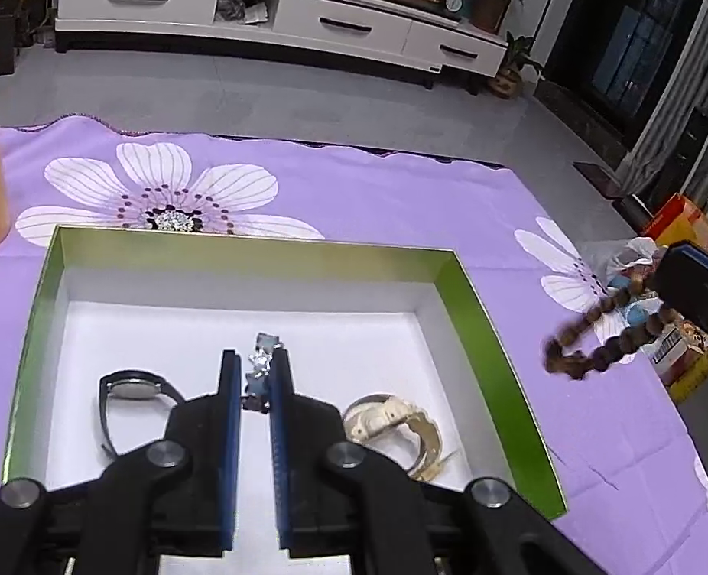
**Work out how far the point at <518, 397> is from the camera's viewpoint.**
about 274 mm

**I need to know: is the point at <586, 399> nearer the camera than the point at <319, 458> is?**
no

**Which is closer to where the photo was taken from, the point at <326, 14> or the point at <634, 112>?**
the point at <326, 14>

**How far does the camera sit from the point at <605, 444>?**
about 369 mm

